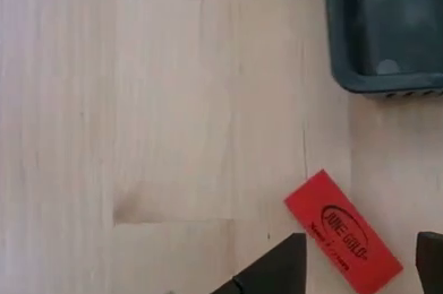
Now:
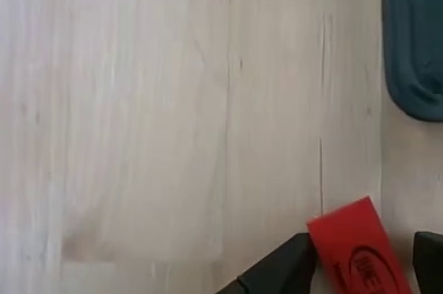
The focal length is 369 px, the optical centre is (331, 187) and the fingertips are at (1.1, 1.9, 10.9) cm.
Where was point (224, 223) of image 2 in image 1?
[234, 193]
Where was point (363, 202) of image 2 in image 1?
[321, 175]
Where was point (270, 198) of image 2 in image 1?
[267, 170]
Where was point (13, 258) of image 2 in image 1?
[77, 222]
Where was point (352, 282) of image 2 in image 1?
[327, 233]
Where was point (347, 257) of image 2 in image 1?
[319, 216]
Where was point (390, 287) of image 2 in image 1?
[356, 231]
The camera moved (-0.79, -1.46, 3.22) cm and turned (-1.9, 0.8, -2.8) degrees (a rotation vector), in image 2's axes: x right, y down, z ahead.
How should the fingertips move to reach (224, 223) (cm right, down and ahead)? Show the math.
Same point in image 1: (234, 193)
Lens distortion: small
With the camera's turn undone = (234, 193) rotated by (1.9, -0.8, 2.8) degrees = (229, 176)
Disparity in y = 176 − 223 = -47 px
Pixels from centre = 176 − 187 = -11 px
Depth = (focal length × move down − pixels from centre × move ahead) / disparity = (369 × (-1.46) − (-11) × 3.22) / (-47) = (-538.74 − (-35.42)) / (-47) = -503.32 / (-47) = 10.7 cm
Right of the camera = (x − centre x) × depth / focal length = (224 − 331) × 10.7 / 369 = -3.1 cm
Down from the camera = (y − centre y) × depth / focal length = (223 − 187) × 10.7 / 369 = 1.0 cm
From the fingertips = (right, down, depth) − fingertips = (-3.1, 1.0, 10.7) − (1.1, 1.9, 10.9) = (-4.2, -0.9, -0.2) cm
Would closing now pinch that exact spot? maybe
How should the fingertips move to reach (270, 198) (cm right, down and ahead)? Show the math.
Same point in image 1: (267, 170)
Lens distortion: small
With the camera's turn undone = (267, 170) rotated by (1.9, -0.8, 2.8) degrees = (263, 154)
Disparity in y = 154 − 198 = -44 px
Pixels from centre = 154 − 187 = -33 px
Depth = (focal length × move down − pixels from centre × move ahead) / disparity = (369 × (-1.46) − (-33) × 3.22) / (-44) = (-538.74 − (-106.26)) / (-44) = -432.48 / (-44) = 9.8 cm
Right of the camera = (x − centre x) × depth / focal length = (270 − 331) × 9.8 / 369 = -1.6 cm
Down from the camera = (y − centre y) × depth / focal length = (198 − 187) × 9.8 / 369 = 0.3 cm
From the fingertips = (right, down, depth) − fingertips = (-1.6, 0.3, 9.8) − (1.1, 1.9, 10.9) = (-2.7, -1.6, -1.1) cm
Would closing now pinch that exact spot? no
